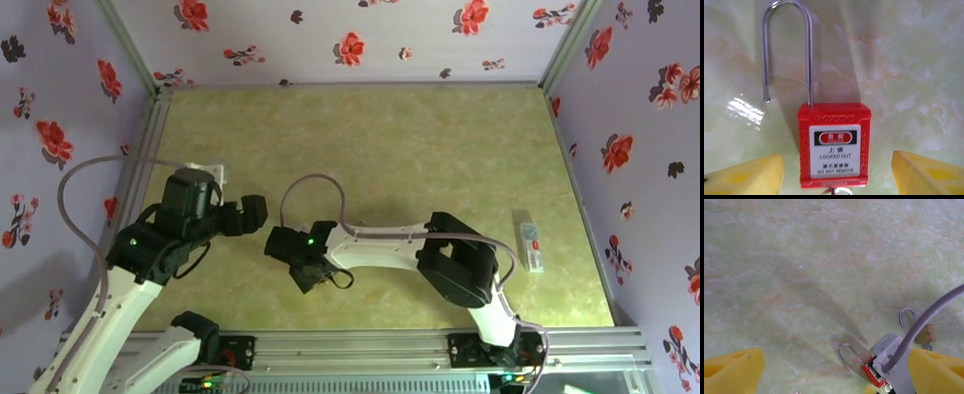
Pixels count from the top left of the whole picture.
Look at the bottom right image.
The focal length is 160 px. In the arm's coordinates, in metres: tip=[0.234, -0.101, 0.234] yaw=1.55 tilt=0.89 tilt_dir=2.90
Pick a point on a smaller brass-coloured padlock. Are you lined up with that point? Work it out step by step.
Smaller brass-coloured padlock: pixel (926, 334)
Where the gripper would land if it went straight down: (805, 351)
Offset right in the picture ~ 0.260 m
Offset up in the picture ~ 0.037 m
Picture right, in the arm's axes = (cos(yaw), sin(yaw)) = (cos(1.55), sin(1.55)) = (0.021, 1.000)
Picture up, in the arm's axes = (-sin(yaw), cos(yaw)) = (-1.000, 0.021)
Move = offset right * picture right + offset up * picture up = 0.260 * (0.021, 1.000) + 0.037 * (-1.000, 0.021) = (-0.032, 0.261) m
Goal = tip + move = (0.234, -0.101) + (-0.032, 0.261) = (0.202, 0.160) m
Distance to move = sqrt((-0.032)**2 + 0.261**2) = 0.263 m
Lined up (within 0.02 m)? 0.263 >= 0.02, so no
